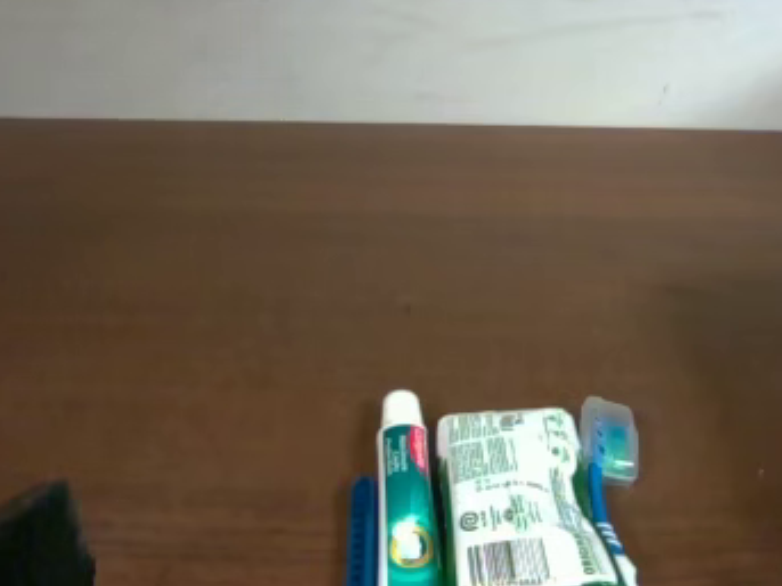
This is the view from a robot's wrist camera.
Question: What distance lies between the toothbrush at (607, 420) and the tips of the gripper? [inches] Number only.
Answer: 9.4

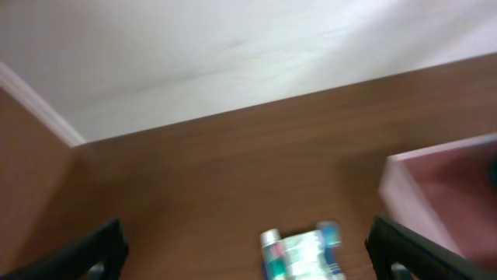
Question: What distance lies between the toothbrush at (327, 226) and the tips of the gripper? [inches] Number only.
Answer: 13.4

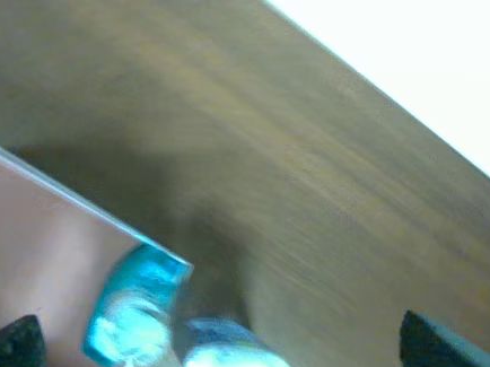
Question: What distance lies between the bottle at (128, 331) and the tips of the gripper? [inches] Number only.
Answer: 5.6

